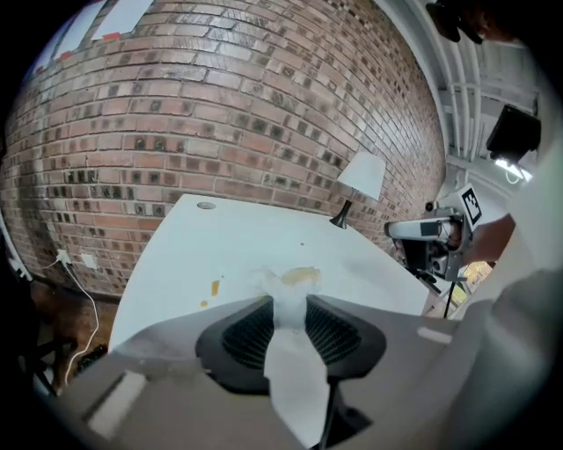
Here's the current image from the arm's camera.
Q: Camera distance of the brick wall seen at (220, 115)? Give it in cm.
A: 32.9
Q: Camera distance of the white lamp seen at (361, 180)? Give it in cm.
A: 48.9
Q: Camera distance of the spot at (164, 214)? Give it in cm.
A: 40.7
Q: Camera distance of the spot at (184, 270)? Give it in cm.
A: 17.0
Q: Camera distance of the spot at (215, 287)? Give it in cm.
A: 16.8
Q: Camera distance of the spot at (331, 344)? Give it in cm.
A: 7.1
